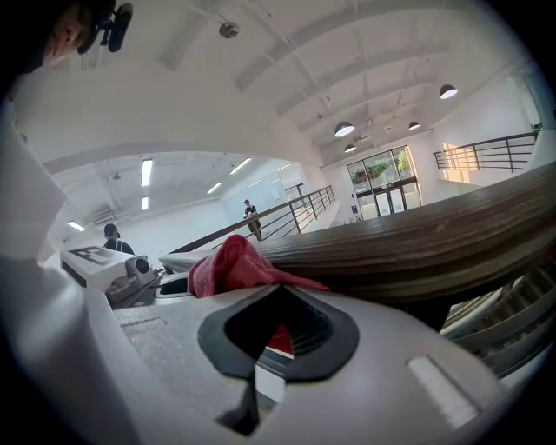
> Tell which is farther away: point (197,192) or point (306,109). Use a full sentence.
Checking point (197,192) against point (306,109), the farther from the camera turns out to be point (197,192).
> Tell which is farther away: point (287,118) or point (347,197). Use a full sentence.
Checking point (287,118) against point (347,197), the farther from the camera turns out to be point (347,197).
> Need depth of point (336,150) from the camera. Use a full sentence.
The range from the camera to point (336,150) is 6.1 meters.
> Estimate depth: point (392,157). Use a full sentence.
Point (392,157) has a depth from the camera of 5.1 meters.
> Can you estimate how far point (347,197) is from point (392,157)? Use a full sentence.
The estimated distance from point (347,197) to point (392,157) is 3.2 meters.
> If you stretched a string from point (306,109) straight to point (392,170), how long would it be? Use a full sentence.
The distance separating point (306,109) and point (392,170) is roughly 5.4 meters.
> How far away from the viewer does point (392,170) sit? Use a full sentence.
The z-distance from the camera to point (392,170) is 5.3 meters.
